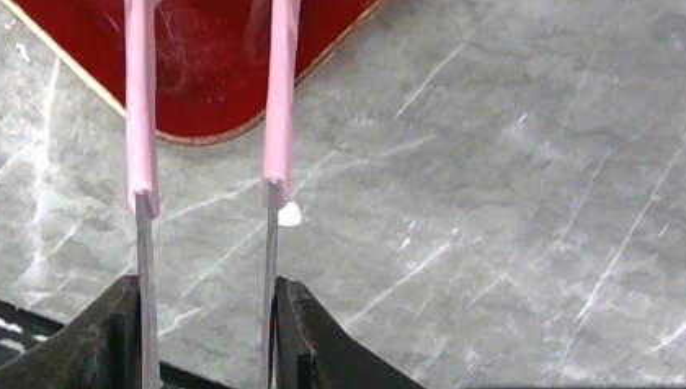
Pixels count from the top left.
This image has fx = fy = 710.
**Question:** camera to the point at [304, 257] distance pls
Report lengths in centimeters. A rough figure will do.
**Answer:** 25

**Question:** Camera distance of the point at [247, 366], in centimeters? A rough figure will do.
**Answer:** 27

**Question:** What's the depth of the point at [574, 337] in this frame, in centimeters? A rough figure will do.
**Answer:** 28

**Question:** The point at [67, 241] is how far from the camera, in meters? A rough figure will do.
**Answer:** 0.24

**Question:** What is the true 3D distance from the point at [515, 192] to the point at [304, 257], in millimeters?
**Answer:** 76

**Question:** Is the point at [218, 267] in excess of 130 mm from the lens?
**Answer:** yes

